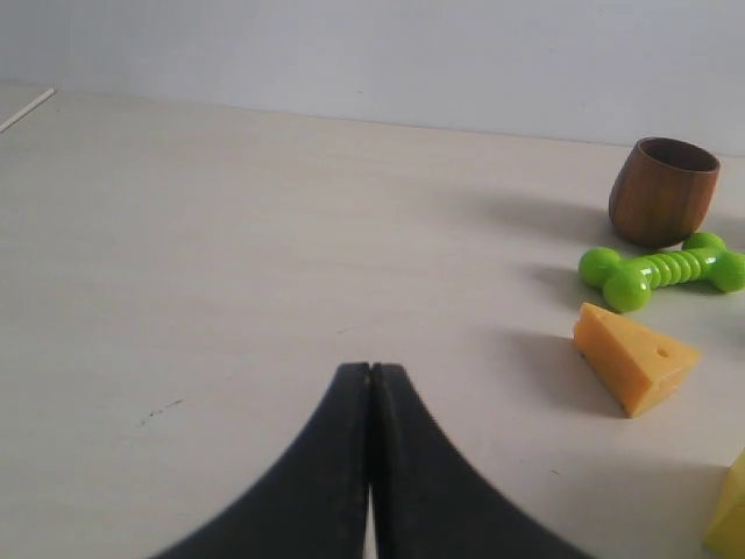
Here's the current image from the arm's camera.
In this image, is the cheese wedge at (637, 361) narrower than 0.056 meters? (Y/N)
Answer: Y
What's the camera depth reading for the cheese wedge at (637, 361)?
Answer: It's 0.269 meters away.
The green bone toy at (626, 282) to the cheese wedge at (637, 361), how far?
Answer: That's roughly 0.073 meters.
